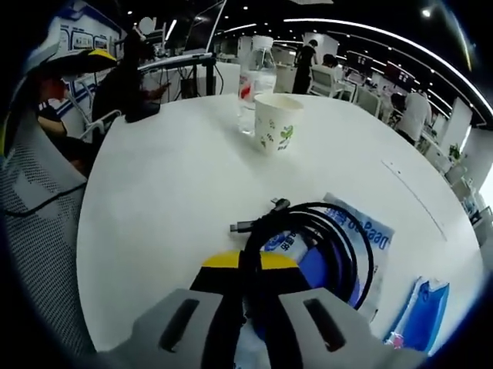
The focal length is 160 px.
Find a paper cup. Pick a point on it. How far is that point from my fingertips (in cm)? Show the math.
Where the fingertips would meet: at (263, 248), depth: about 12.8 cm
Paper cup: at (278, 113), depth: about 19.1 cm
Forward = object depth - fingertip depth = 19.1 - 12.8 = 6.3 cm
Right of the fingertips: about 2.5 cm
Down from the fingertips: about -14.2 cm
Total distance = sqrt(forward^2 + right^2 + down^2) = sqrt(6.3^2 + 2.5^2 + (-14.2)^2) = 15.7 cm
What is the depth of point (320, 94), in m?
2.363
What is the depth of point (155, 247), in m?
0.124
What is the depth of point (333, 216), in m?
0.159
